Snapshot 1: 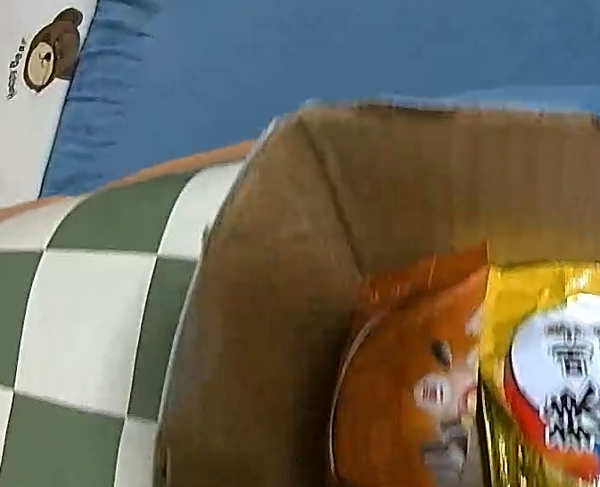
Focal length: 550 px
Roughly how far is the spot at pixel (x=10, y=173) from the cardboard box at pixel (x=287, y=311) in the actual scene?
The distance is about 71.9 cm.

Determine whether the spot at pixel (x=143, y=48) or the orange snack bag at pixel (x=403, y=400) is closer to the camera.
The nearer one is the orange snack bag at pixel (x=403, y=400).

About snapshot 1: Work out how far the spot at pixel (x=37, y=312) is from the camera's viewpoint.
Estimated at 24.1 cm.

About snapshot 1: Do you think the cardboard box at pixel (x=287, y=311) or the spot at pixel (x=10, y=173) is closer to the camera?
The cardboard box at pixel (x=287, y=311), by the look of it.

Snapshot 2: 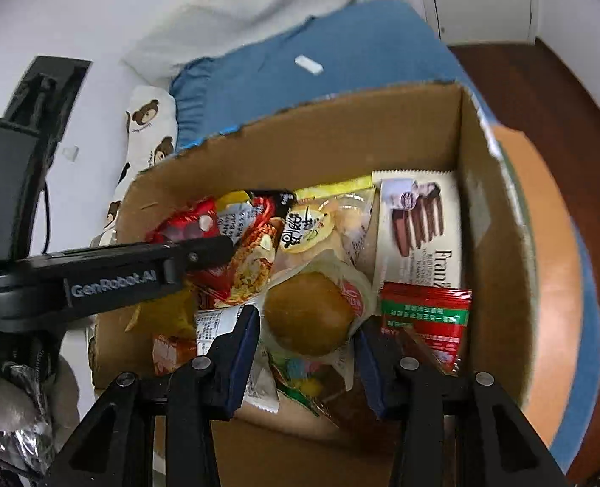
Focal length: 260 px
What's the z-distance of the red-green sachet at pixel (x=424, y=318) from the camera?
Around 14.4 cm.

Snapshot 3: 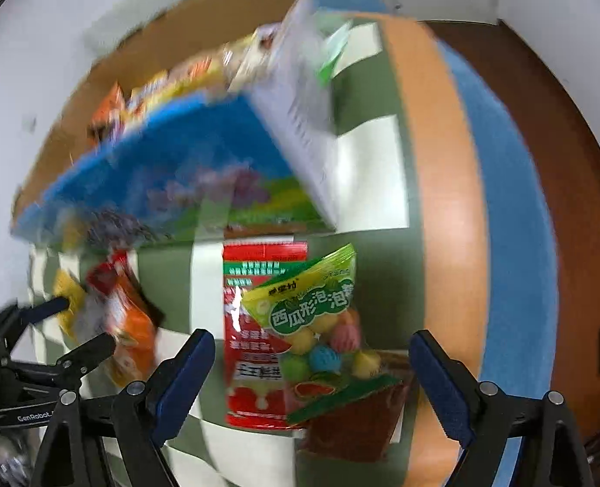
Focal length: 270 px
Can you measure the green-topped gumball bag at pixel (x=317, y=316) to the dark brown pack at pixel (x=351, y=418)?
7.3 cm

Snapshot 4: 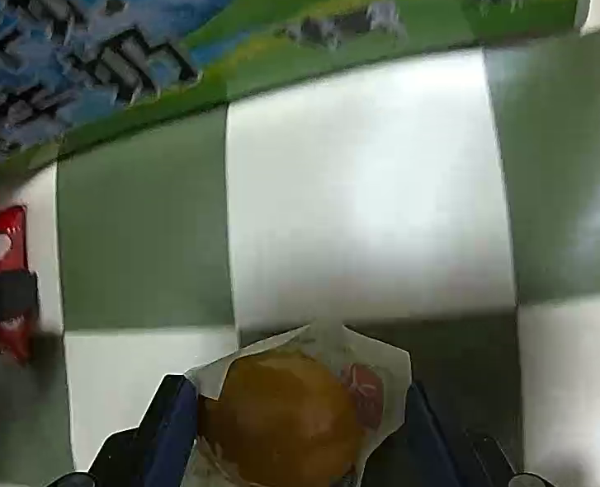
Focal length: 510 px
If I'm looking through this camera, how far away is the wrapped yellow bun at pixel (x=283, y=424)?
Maybe 12.5 cm.

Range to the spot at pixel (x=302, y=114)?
Somewhere near 16.7 cm.

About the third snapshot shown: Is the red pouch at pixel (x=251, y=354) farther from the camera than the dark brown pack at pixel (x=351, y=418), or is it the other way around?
Probably the red pouch.

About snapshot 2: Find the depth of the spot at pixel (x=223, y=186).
24.3 cm from the camera.

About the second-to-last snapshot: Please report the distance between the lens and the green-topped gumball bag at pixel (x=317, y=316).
It's 16.4 cm away.

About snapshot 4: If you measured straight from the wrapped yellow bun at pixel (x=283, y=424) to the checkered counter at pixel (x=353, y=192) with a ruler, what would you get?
They're about 7.3 cm apart.

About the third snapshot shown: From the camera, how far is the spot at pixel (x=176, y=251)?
Somewhere near 21.9 cm.

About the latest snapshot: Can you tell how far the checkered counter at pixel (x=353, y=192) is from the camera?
Looks like 15.8 cm.

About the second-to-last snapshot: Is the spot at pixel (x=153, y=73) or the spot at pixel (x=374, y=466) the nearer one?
Going with the spot at pixel (x=374, y=466).

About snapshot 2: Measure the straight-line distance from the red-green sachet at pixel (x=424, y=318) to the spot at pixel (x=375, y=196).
Estimated: 10.0 cm.

